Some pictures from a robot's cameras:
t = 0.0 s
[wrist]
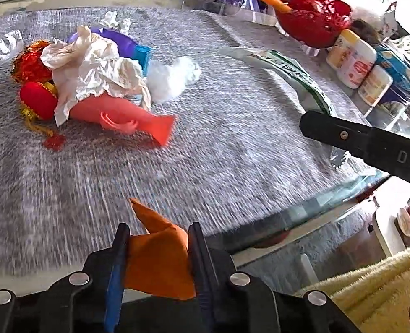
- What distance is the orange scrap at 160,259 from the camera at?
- 10.9cm.
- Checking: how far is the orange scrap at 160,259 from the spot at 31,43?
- Looks like 30.3cm.
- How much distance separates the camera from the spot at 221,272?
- About 8.5cm.
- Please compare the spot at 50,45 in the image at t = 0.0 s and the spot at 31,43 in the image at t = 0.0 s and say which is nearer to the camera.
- Should be the spot at 50,45 in the image at t = 0.0 s.
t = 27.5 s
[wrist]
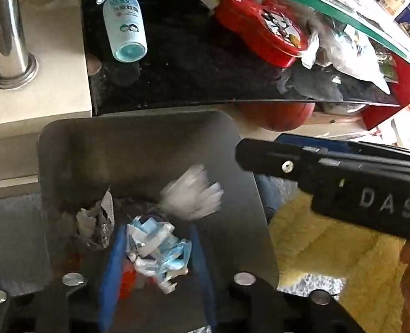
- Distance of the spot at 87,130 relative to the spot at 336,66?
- Best guess: 43.8cm.
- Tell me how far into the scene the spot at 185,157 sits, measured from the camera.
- Around 23.2cm.
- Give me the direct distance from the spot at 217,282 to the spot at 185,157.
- About 15.4cm apart.
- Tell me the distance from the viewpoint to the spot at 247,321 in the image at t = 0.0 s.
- Maybe 6.4cm.
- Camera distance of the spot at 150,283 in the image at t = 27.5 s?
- That's 18.3cm.
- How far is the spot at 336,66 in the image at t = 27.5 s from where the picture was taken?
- It's 41.6cm away.
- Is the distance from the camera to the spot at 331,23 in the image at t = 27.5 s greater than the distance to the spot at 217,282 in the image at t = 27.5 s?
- yes
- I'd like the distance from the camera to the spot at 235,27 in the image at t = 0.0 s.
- I'd say 45.3cm.
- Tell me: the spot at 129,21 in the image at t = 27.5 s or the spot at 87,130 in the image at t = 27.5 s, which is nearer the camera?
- The nearer one is the spot at 87,130 in the image at t = 27.5 s.
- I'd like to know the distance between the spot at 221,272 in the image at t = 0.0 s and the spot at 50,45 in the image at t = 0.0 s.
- It comes to 22.1cm.
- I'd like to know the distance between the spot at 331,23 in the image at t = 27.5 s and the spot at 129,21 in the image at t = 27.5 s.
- Around 37.0cm, point to point.
